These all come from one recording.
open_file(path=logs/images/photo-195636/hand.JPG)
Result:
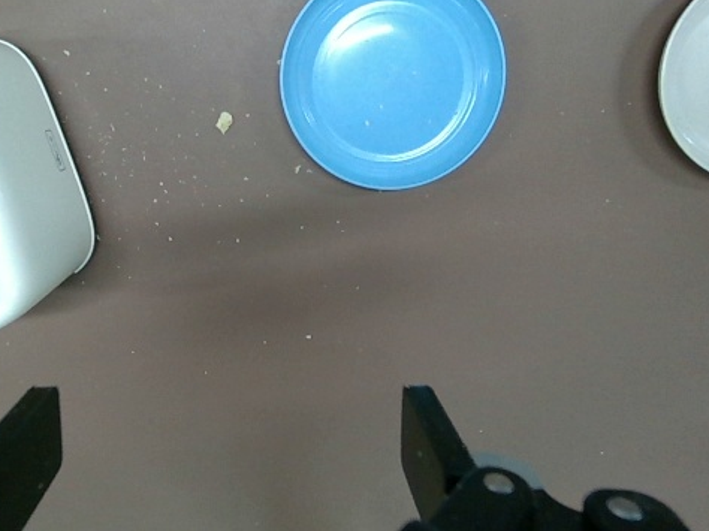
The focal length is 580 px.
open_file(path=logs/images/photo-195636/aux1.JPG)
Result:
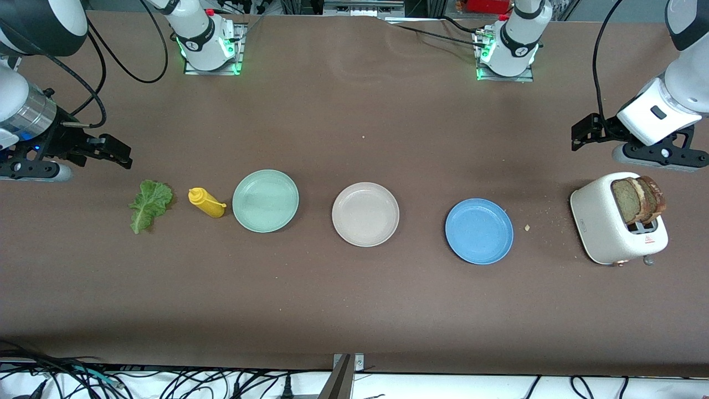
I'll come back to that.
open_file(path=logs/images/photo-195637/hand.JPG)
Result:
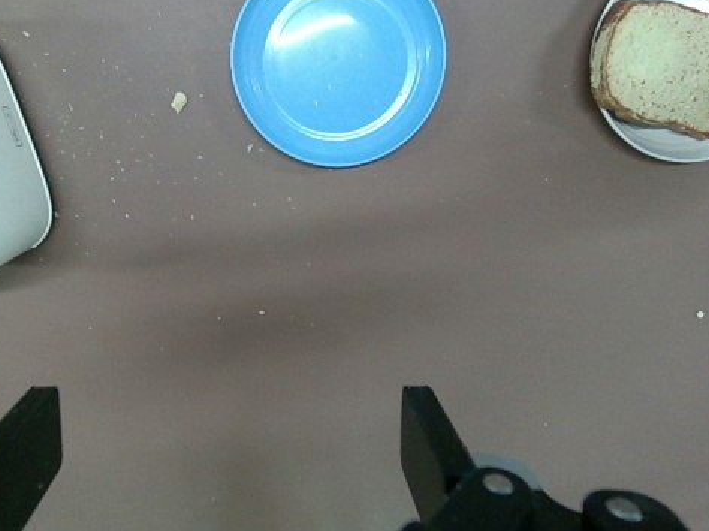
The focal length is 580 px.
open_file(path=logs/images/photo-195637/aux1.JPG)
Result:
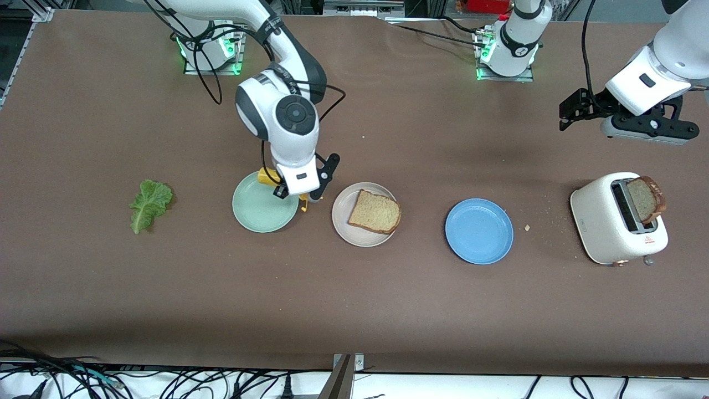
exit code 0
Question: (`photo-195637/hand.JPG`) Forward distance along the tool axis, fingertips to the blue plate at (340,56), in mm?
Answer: 394 millimeters.

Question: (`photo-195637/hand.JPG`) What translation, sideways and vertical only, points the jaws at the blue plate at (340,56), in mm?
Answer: 76 millimeters right, then 145 millimeters up.

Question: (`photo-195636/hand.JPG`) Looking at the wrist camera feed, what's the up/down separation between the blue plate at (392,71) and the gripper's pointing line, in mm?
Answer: 128 millimeters up.

